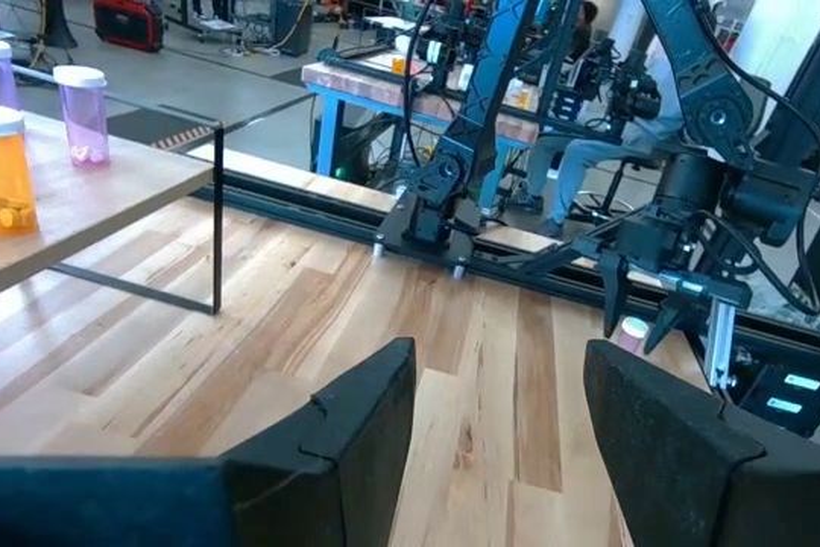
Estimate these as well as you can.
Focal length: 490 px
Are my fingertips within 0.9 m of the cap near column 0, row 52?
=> Yes.
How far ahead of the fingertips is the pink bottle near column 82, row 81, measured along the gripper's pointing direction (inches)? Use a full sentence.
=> To be level with the pink bottle near column 82, row 81, the gripper must still advance 9.8 in.
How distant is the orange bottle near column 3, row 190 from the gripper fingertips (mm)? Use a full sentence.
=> Measured from the fingertips, the orange bottle near column 3, row 190 is 294 mm away.
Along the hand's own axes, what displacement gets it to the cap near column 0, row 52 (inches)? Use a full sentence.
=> Move the gripper 12.8 in to the left, 3.4 in up and 10.4 in forward.
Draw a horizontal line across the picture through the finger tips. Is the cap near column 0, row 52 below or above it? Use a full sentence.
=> In the picture, the cap near column 0, row 52 is above the finger tips.
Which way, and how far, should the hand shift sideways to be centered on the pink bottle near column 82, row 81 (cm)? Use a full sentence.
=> Seen from the wrist camera, the pink bottle near column 82, row 81 is offset from the fingertips by 26.4 cm to the left.
